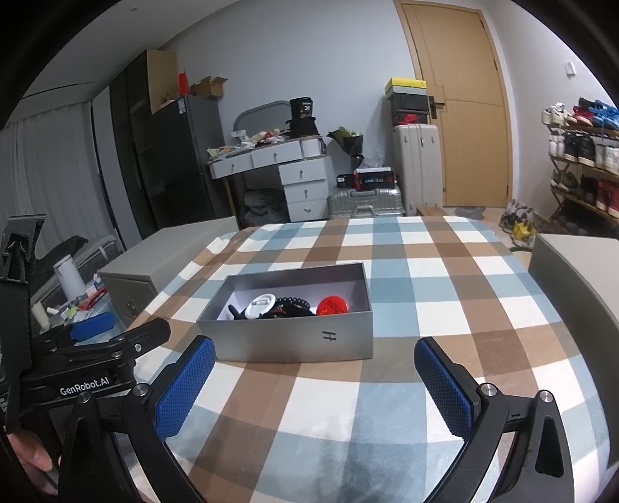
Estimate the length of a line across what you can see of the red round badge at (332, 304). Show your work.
Real size: about 3.6 cm
Opposite edges: (317, 306), (346, 303)
Apparent size = sqrt((346 - 317)^2 + (306 - 303)^2) = 29 px
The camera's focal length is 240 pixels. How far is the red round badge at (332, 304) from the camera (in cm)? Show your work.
Depth = focal length * real size / apparent size = 240 * 3.6 / 29 = 29.8 cm
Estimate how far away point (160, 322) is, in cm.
14.2
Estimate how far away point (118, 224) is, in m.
2.303
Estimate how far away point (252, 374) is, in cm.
23.6
